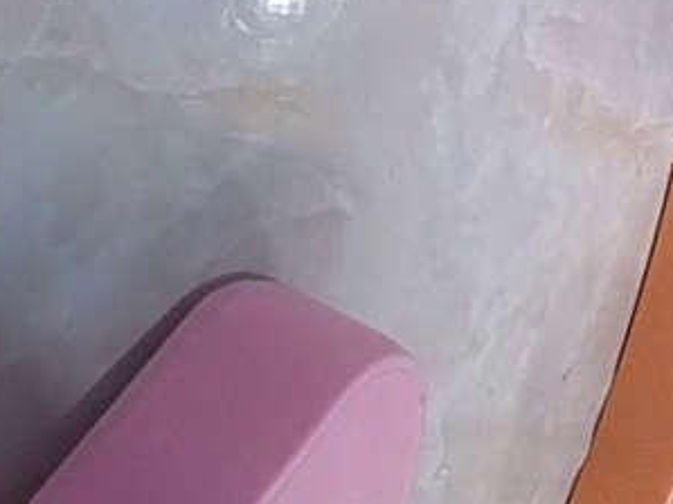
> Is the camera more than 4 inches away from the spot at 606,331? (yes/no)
yes
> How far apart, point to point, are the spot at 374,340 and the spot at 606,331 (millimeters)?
124 millimeters
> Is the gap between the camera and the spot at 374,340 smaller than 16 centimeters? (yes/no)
yes
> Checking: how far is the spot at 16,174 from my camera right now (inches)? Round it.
4 inches
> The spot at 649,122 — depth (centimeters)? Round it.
19 centimeters
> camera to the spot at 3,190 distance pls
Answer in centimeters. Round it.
10 centimeters
